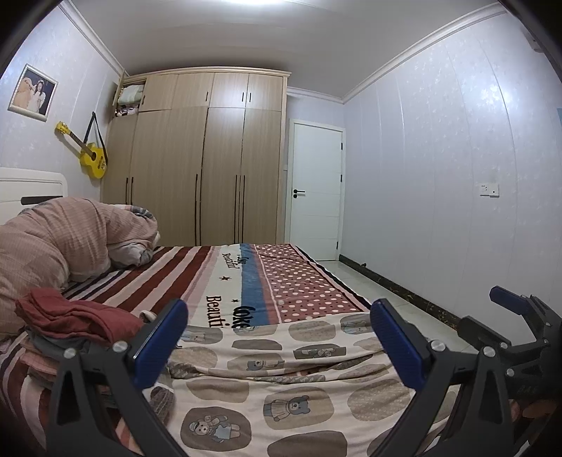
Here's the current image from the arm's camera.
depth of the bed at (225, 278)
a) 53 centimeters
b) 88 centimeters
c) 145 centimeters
b
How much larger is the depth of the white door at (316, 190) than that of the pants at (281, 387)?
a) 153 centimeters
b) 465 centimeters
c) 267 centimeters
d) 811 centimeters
c
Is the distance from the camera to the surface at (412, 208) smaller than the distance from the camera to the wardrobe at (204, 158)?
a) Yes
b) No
a
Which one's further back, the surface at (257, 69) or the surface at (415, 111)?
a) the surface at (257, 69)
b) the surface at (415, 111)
a
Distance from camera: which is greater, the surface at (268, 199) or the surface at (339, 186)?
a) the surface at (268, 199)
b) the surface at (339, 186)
b
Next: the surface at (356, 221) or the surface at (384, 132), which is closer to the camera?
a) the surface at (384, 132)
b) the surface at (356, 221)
a
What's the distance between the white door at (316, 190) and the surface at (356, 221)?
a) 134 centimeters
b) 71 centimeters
b
